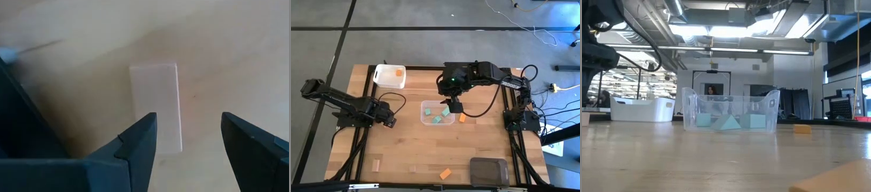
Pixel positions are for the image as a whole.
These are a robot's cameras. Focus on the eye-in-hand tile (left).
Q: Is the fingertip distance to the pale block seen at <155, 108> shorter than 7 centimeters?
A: Yep.
